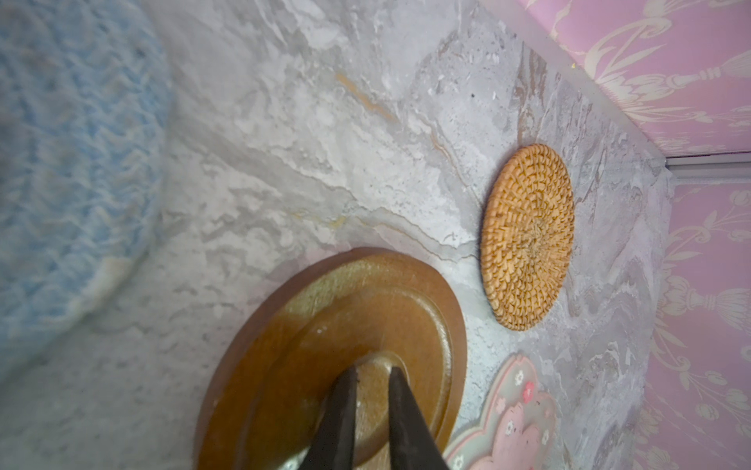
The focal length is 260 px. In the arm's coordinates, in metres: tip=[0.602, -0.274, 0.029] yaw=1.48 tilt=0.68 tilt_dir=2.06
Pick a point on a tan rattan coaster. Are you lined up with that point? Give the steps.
Tan rattan coaster: pixel (528, 235)
Spot straight below the gripper: (368, 381)
Gap right in the picture ~ 0.118 m
Gap up in the picture ~ 0.040 m
Picture right, in the arm's axes = (cos(yaw), sin(yaw)) = (cos(1.48), sin(1.48)) = (0.091, 0.996)
Picture up, in the arm's axes = (-sin(yaw), cos(yaw)) = (-0.996, 0.091)
Move = gap right * picture right + gap up * picture up = 0.118 * (0.091, 0.996) + 0.040 * (-0.996, 0.091) = (-0.029, 0.121) m
Target = tip + move = (0.602, -0.274) + (-0.029, 0.121) = (0.573, -0.153) m
Distance to move = sqrt((-0.029)**2 + 0.121**2) = 0.124 m
Lined up (within 0.02 m)? 0.124 >= 0.02, so no
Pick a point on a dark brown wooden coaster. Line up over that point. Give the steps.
Dark brown wooden coaster: pixel (325, 325)
Spot straight below the gripper: (368, 381)
Gap right in the picture ~ -0.017 m
Gap up in the picture ~ 0.024 m
Picture right, in the arm's axes = (cos(yaw), sin(yaw)) = (cos(1.48), sin(1.48)) = (0.091, 0.996)
Picture up, in the arm's axes = (-sin(yaw), cos(yaw)) = (-0.996, 0.091)
Move = gap right * picture right + gap up * picture up = -0.017 * (0.091, 0.996) + 0.024 * (-0.996, 0.091) = (-0.025, -0.015) m
Target = tip + move = (0.602, -0.274) + (-0.025, -0.015) = (0.577, -0.289) m
Distance to move = sqrt((-0.025)**2 + (-0.015)**2) = 0.029 m
Lined up already (within 0.02 m)? 0.029 >= 0.02, so no
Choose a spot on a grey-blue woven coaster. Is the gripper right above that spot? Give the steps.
Grey-blue woven coaster: pixel (69, 163)
Spot straight below the gripper: (368, 381)
Gap right in the picture ~ -0.069 m
Gap up in the picture ~ 0.068 m
Picture right, in the arm's axes = (cos(yaw), sin(yaw)) = (cos(1.48), sin(1.48)) = (0.091, 0.996)
Picture up, in the arm's axes = (-sin(yaw), cos(yaw)) = (-0.996, 0.091)
Move = gap right * picture right + gap up * picture up = -0.069 * (0.091, 0.996) + 0.068 * (-0.996, 0.091) = (-0.074, -0.063) m
Target = tip + move = (0.602, -0.274) + (-0.074, -0.063) = (0.528, -0.337) m
Distance to move = sqrt((-0.074)**2 + (-0.063)**2) = 0.097 m
Lined up (within 0.02 m)? 0.097 >= 0.02, so no
